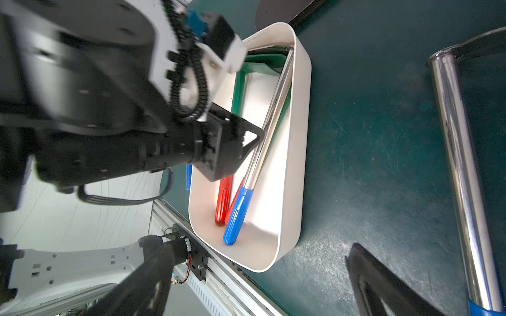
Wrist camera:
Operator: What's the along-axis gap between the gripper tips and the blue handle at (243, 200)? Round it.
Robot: approximately 20 centimetres
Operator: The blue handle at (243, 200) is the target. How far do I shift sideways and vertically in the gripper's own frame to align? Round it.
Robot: left by 3 centimetres, down by 13 centimetres
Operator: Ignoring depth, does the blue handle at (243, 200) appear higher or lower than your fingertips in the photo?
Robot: higher
